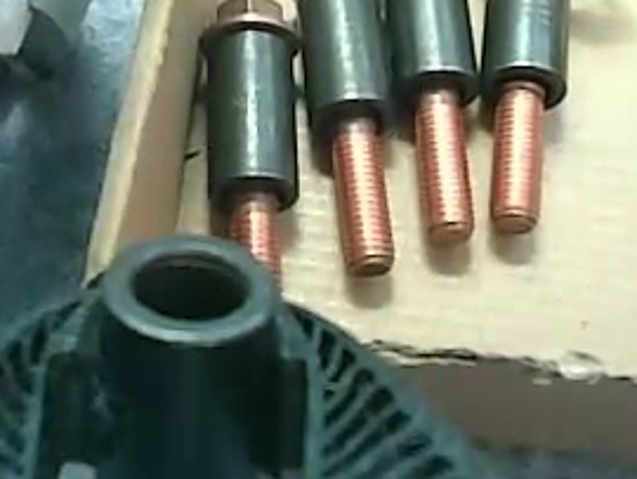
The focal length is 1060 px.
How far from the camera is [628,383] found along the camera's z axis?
15.8 cm

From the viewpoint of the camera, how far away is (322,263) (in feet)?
0.690

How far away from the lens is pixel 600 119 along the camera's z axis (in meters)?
0.230

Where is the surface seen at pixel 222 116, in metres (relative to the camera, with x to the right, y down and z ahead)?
(-0.019, -0.024, 0.206)

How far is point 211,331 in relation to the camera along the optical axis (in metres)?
0.110

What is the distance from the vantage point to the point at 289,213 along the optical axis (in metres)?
0.214

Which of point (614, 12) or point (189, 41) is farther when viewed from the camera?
point (614, 12)

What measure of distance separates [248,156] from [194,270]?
0.269 ft

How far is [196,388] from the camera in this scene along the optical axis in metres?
0.111

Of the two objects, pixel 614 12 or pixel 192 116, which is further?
pixel 614 12

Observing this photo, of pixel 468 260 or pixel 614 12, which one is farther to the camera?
pixel 614 12

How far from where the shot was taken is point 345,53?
0.697 ft

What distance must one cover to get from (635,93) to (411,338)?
0.077m

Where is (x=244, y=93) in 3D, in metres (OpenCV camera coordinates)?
(-0.014, -0.029, 0.206)

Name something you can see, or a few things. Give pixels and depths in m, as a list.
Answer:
- dark sleeve (173,449): 0.116 m

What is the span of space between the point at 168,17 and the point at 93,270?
0.047 meters

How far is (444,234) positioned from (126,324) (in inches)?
4.36

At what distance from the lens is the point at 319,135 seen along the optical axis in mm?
216
